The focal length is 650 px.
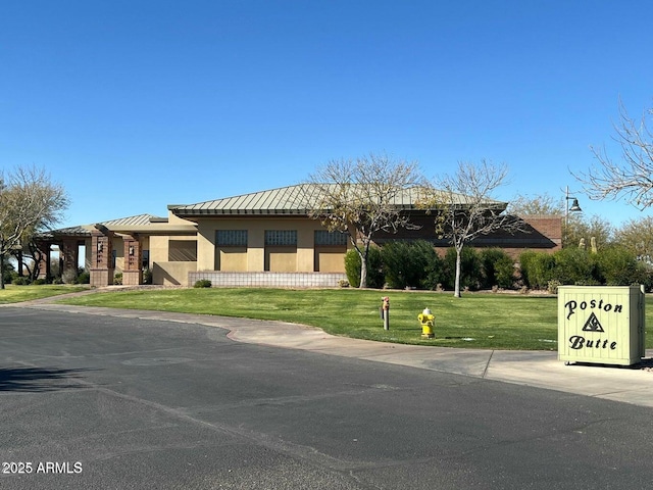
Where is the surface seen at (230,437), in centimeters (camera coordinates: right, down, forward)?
(-105, 210, 704)

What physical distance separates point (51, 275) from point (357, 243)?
3109cm

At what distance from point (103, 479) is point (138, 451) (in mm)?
831

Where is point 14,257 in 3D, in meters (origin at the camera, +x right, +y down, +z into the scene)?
(-28.32, 1.16, 58.72)

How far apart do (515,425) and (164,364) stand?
7384mm

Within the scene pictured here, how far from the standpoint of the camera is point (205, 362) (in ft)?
42.6

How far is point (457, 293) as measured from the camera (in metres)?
33.0

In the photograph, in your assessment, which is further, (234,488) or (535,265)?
(535,265)

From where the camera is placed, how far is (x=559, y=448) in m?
6.71

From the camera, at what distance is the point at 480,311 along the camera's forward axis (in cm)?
2630

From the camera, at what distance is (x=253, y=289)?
3772 cm

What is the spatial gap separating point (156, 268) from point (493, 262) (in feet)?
73.9

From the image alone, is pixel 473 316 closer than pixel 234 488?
No

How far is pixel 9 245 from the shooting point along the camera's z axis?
46.6 m

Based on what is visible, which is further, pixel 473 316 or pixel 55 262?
pixel 55 262

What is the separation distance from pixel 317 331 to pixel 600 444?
12.6 m

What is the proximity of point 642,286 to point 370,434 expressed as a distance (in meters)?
8.26

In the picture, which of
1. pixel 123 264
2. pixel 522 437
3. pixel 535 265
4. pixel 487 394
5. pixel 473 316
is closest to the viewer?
pixel 522 437

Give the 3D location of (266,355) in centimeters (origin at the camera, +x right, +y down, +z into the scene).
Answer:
(-131, 242, 1415)

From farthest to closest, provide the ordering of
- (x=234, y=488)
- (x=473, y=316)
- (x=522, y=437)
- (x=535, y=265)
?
(x=535, y=265) → (x=473, y=316) → (x=522, y=437) → (x=234, y=488)

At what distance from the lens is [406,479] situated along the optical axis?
5688 millimetres

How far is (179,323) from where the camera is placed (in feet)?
72.7

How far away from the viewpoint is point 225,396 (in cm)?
941
